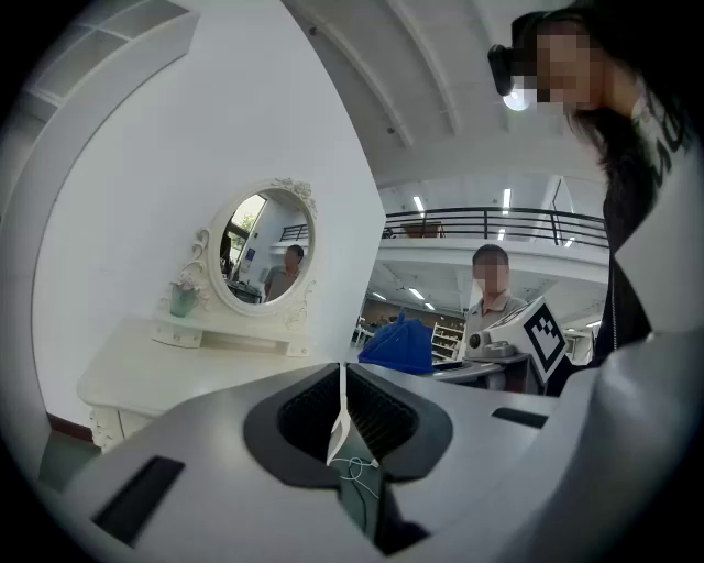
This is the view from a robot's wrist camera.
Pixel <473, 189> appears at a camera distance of 364.3 centimetres.
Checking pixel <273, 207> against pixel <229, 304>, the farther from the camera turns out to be pixel <273, 207>.
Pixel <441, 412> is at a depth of 4.9 centimetres.
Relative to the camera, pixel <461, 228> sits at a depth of 298.3 centimetres.
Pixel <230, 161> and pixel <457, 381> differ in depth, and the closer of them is pixel <457, 381>.
